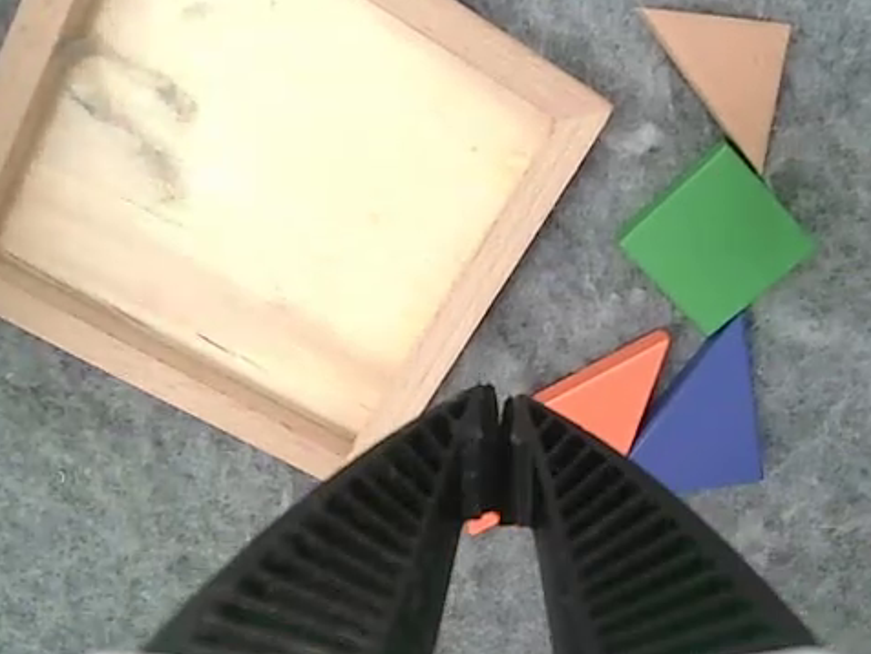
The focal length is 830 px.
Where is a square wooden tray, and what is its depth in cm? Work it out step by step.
Pixel: (272, 196)
Opposite edges: (12, 22), (481, 317)
Apparent size = sqrt((481 - 12)**2 + (317 - 22)**2) = 554 px
Physical size ~ 12.7 cm
Distance = focal length * physical size / apparent size = 830 * 12.7 / 554 = 19.0 cm
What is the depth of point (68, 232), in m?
0.209
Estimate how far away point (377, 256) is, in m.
0.213
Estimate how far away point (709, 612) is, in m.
0.086
